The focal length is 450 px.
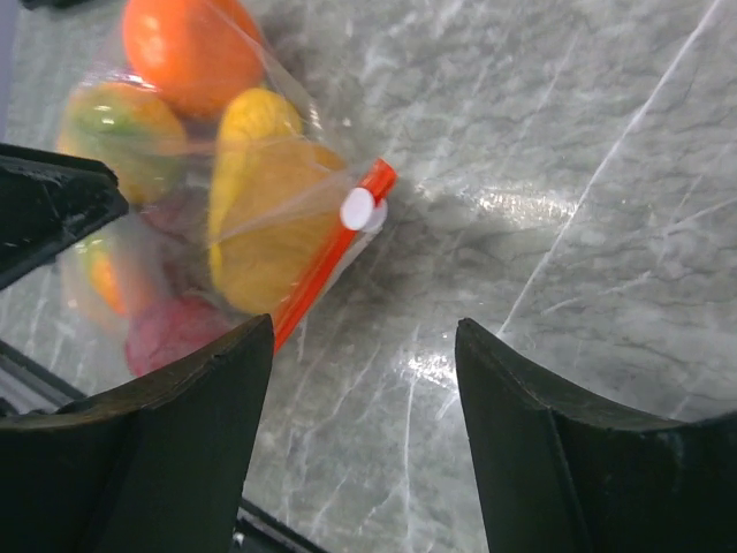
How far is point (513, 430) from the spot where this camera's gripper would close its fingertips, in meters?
0.072

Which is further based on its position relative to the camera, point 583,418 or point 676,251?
point 676,251

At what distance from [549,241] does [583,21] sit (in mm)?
99

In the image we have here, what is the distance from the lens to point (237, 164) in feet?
0.802

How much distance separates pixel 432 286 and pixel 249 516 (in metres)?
0.209

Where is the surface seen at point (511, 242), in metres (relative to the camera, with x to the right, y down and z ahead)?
(0.064, -0.015, 0.215)

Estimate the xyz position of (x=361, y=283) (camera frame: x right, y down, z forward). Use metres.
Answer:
(-0.009, 0.006, 0.260)

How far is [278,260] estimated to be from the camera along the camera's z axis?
20.8 cm

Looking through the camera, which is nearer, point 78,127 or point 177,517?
point 177,517

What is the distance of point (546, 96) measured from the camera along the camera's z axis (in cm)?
20.7

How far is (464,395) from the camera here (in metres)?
0.135

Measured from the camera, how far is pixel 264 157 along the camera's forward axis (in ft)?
0.767

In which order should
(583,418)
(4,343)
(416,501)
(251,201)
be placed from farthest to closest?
(4,343) > (416,501) > (251,201) > (583,418)

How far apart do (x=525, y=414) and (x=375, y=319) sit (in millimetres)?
178

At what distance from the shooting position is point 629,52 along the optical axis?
0.189 m

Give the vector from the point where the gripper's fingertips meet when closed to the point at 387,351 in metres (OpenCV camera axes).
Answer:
(0.011, 0.024, 0.101)

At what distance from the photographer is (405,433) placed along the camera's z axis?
24.3 centimetres

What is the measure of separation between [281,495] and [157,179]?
20.7 cm

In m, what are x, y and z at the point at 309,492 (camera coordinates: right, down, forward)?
(-0.042, 0.135, 0.278)

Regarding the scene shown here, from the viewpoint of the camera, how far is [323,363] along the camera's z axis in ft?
0.898

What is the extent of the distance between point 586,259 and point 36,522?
7.81 inches

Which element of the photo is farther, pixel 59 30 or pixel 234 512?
pixel 59 30

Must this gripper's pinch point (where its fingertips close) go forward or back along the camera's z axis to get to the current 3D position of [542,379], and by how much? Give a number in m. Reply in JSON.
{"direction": "back", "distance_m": 0.056}

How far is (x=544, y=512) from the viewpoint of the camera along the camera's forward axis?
0.070 m

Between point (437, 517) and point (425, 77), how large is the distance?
0.231m

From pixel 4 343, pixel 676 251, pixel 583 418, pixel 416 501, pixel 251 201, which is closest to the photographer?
pixel 583 418

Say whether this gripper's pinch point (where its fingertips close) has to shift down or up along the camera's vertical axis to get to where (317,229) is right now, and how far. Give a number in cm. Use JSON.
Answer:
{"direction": "up", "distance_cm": 3.7}
